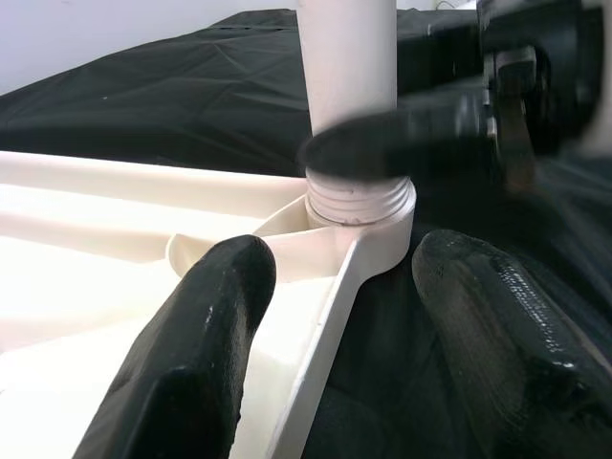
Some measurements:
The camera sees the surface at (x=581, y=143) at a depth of 13.0 cm.
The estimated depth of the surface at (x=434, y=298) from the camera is 8.8 cm.
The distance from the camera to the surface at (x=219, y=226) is 20.9 cm.
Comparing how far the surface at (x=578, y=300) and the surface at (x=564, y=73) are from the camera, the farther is the surface at (x=578, y=300).
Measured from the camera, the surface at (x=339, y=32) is 13.3 cm away.
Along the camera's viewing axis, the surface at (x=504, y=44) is 12.4 cm out.
